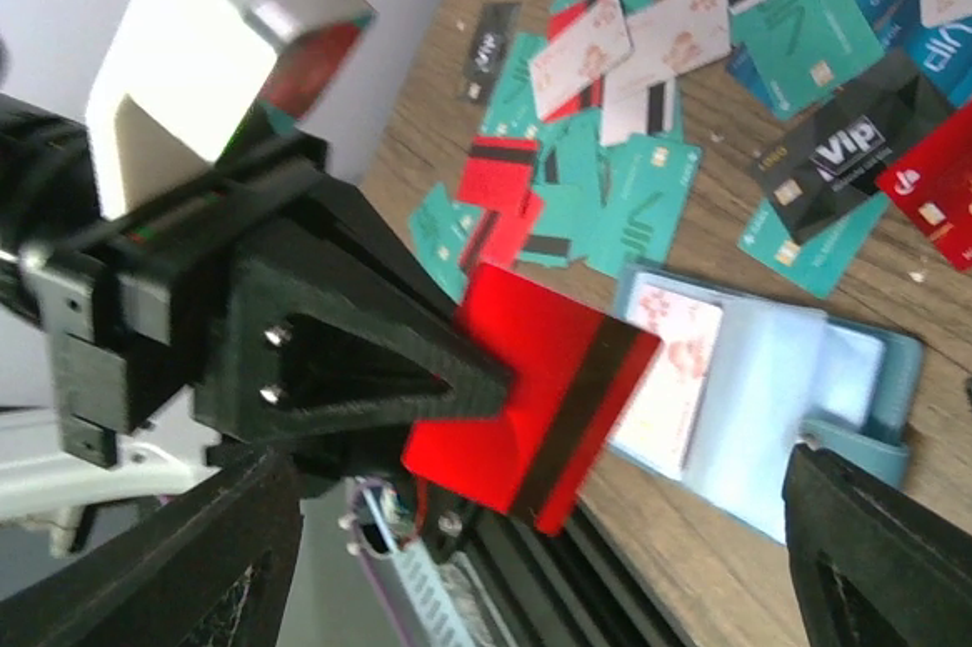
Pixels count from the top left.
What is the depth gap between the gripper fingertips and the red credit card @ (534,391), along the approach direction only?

It's 77 millimetres.

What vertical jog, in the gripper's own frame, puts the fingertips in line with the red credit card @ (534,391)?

It's 40 millimetres down.

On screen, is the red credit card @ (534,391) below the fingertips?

No.

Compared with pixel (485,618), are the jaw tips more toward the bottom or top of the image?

The jaw tips are nearer the top of the image than pixel (485,618).

